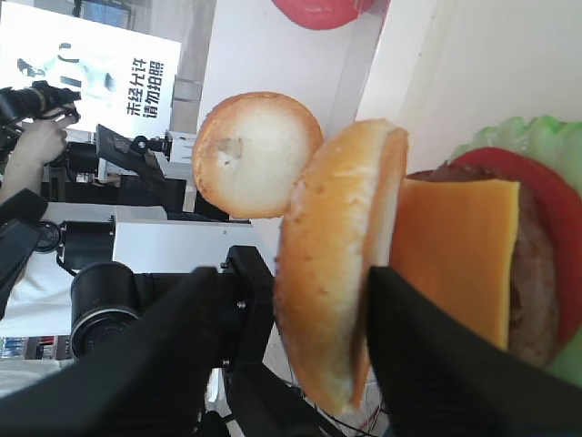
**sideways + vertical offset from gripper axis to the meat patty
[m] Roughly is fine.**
right 0.07 / up 0.00

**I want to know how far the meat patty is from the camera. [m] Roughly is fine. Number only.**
0.13

